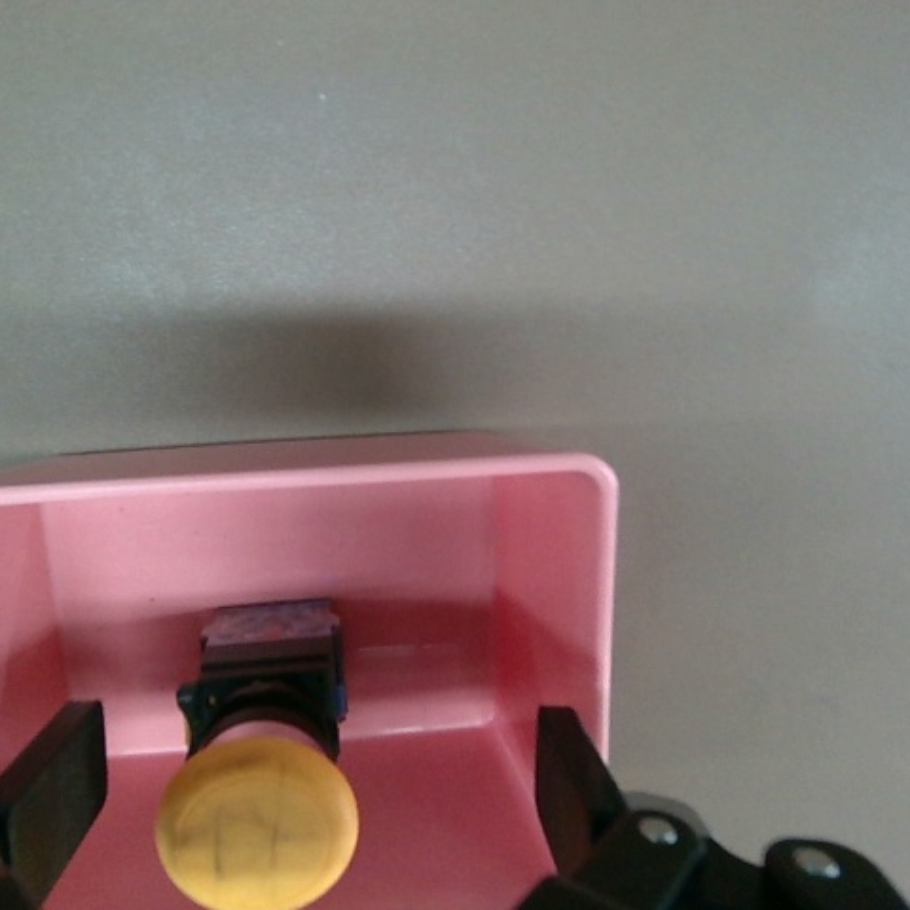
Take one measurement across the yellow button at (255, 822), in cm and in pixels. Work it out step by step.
Actual size ≈ 3.8 cm
Opposite edges: (156, 822), (357, 822)
Size in the image = 357 − 156 = 201 px
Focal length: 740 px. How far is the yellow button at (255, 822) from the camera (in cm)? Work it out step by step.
Depth = focal length × actual size / size in the image = 740 × 3.8 / 201 = 14.0 cm
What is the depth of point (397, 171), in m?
0.195
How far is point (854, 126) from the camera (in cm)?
20.3
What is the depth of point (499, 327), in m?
0.205
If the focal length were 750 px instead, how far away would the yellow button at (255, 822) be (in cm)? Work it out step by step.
Depth = focal length × actual size / size in the image = 750 × 3.8 / 201 = 14.2 cm
